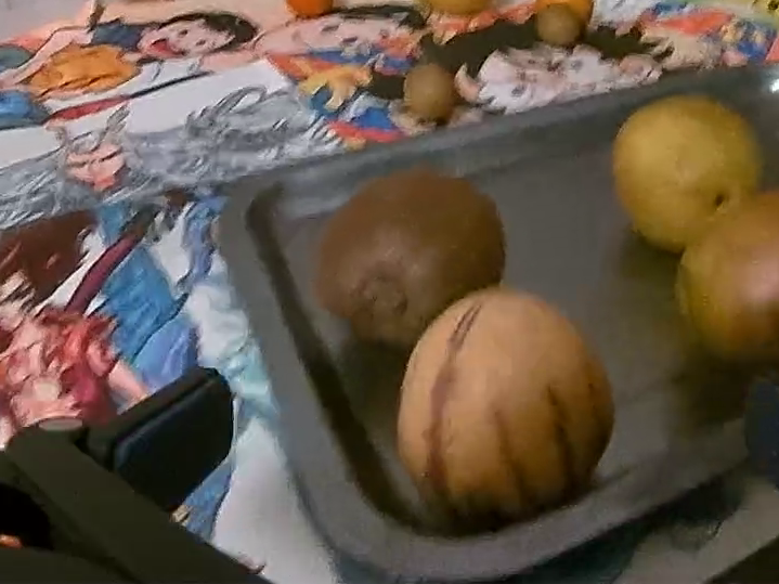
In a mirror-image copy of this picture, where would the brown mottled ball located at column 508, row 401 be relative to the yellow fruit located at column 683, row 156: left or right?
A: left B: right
B

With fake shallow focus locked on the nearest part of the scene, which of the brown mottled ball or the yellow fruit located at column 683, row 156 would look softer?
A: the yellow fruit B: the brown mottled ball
A

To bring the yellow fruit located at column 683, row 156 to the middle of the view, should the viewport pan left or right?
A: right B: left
A

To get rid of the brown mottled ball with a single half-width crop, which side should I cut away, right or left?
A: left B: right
B

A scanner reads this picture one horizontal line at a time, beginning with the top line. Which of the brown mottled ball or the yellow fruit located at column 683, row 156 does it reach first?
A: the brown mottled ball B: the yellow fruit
B

